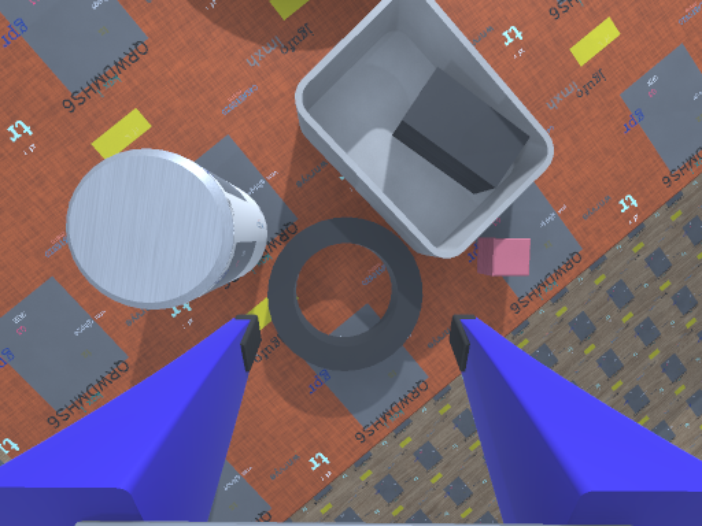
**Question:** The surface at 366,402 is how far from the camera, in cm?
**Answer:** I'd say 28.5 centimetres.

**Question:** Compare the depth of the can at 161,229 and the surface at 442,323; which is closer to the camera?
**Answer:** I'd say the can at 161,229.

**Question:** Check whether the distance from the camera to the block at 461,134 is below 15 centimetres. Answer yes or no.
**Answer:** no

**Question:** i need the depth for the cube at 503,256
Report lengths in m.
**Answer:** 0.257 metres from the camera.

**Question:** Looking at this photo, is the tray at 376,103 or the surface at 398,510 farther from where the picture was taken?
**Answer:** The more distant is the surface at 398,510.

